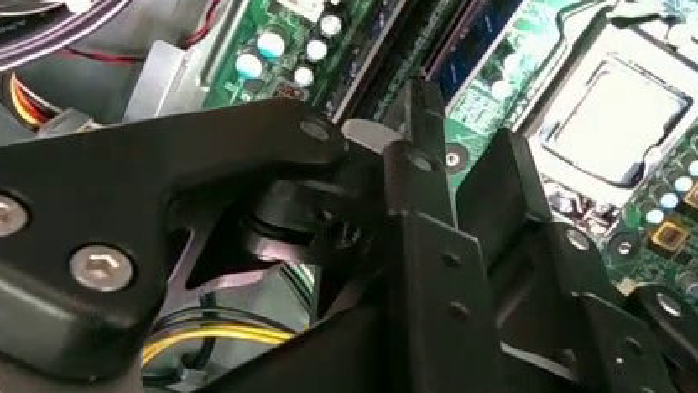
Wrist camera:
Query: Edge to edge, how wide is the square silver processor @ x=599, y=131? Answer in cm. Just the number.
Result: 5.4
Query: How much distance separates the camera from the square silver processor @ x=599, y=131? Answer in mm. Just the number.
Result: 215
